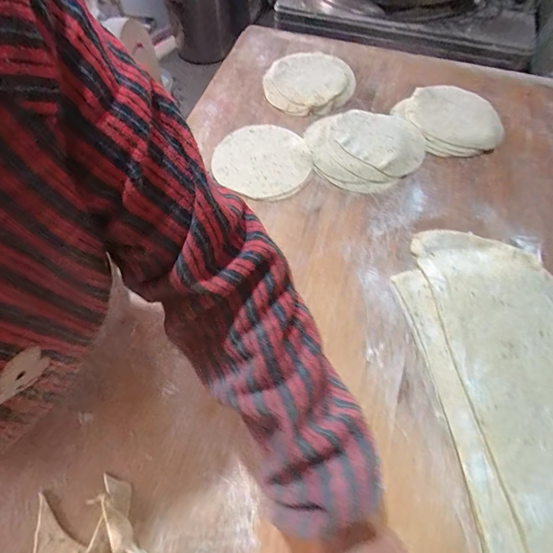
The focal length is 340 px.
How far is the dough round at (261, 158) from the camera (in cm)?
55.2
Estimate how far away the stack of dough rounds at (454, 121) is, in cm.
59.2
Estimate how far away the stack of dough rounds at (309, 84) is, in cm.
63.9
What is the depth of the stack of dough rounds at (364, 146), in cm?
55.9
